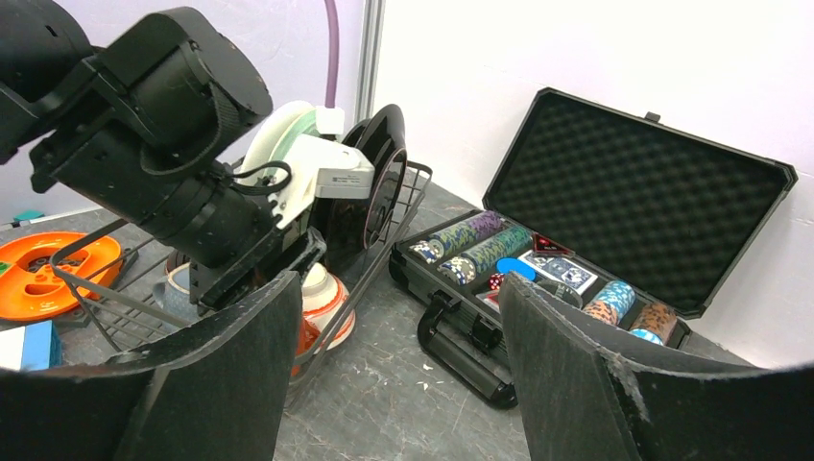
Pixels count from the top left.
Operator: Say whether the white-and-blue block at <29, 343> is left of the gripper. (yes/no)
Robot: yes
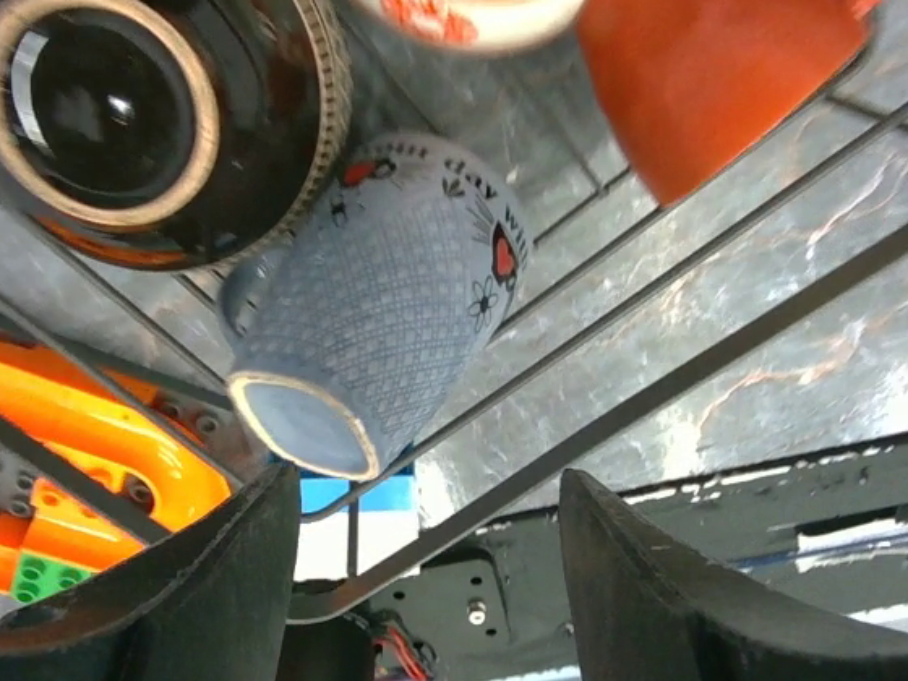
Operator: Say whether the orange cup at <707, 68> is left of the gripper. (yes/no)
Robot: no
